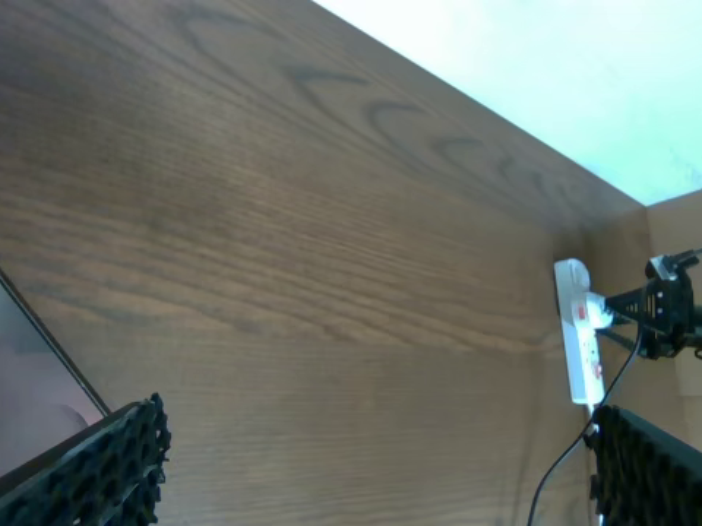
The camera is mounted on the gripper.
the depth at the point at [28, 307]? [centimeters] 29.2
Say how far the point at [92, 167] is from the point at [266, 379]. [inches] 7.6
